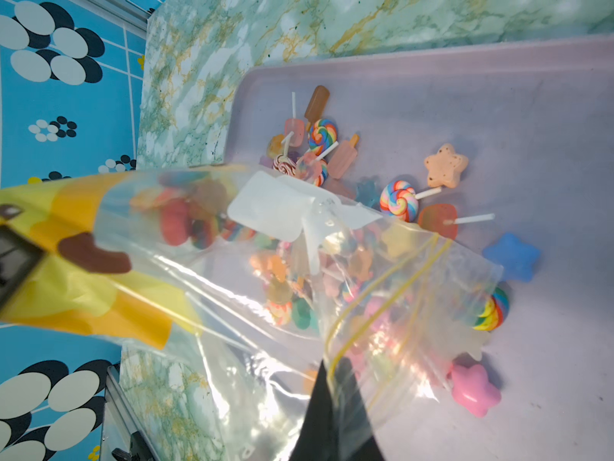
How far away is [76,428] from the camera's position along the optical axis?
2.007 feet

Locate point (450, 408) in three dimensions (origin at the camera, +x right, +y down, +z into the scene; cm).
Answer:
(8.4, 9.6, 14.5)

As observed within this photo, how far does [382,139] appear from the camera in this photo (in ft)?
0.590

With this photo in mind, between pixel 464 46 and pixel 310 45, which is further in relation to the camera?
pixel 310 45

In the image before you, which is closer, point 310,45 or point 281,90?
point 310,45

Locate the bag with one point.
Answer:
[223, 304]

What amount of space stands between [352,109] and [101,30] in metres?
0.640

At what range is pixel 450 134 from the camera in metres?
0.150

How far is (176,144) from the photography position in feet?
1.381

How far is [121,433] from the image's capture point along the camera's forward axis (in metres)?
0.551

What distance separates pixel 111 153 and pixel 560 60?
0.726 metres

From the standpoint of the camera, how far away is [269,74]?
267 mm

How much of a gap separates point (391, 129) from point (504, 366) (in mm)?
148

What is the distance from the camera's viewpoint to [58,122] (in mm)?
528

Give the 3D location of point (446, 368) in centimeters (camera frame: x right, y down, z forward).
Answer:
(7.7, 7.1, 13.7)

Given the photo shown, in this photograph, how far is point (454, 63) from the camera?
0.484 ft

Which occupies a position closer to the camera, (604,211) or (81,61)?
(604,211)

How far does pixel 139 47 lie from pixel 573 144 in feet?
2.531
